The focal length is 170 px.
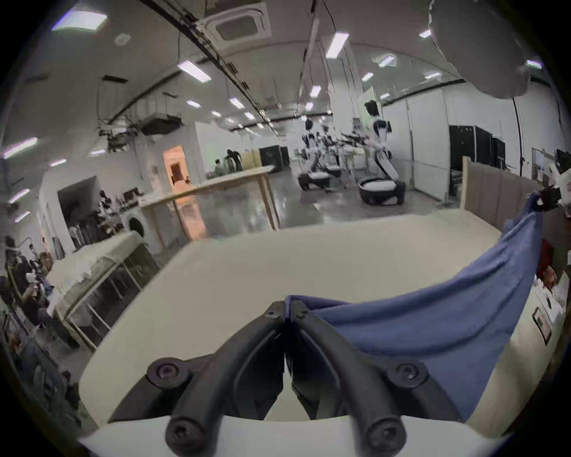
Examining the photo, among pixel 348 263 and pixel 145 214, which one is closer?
pixel 348 263

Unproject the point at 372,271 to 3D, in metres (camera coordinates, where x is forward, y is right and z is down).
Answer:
(0.529, 0.303, 0.147)

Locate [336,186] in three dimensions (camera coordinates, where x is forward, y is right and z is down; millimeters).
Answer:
(3638, 1153, -973)

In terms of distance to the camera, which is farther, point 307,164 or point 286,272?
point 307,164

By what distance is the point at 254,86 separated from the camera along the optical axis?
20.952ft

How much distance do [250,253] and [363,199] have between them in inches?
85.57

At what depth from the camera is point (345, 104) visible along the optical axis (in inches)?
171.99

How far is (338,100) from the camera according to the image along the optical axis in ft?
14.29

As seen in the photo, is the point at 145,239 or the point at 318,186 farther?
the point at 318,186

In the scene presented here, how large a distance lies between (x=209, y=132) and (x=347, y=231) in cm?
770.4

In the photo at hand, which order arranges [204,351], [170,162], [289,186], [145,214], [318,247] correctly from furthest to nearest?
[170,162]
[289,186]
[145,214]
[318,247]
[204,351]

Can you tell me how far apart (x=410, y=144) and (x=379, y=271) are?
329.7 cm

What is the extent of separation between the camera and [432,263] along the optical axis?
0.47m

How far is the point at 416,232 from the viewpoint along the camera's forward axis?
2.236ft

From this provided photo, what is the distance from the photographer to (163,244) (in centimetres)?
200.2

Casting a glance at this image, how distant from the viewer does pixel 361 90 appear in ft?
13.02

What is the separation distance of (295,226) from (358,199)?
4.266 feet

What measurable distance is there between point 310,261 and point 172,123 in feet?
23.98

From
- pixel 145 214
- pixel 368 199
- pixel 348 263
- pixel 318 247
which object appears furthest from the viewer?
pixel 368 199

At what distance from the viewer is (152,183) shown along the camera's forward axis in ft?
18.12

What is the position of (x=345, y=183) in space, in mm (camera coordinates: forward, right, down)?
(3759, 1404, -1075)

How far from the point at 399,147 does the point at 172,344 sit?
4206 millimetres

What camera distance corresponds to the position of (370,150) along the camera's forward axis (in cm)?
211.5
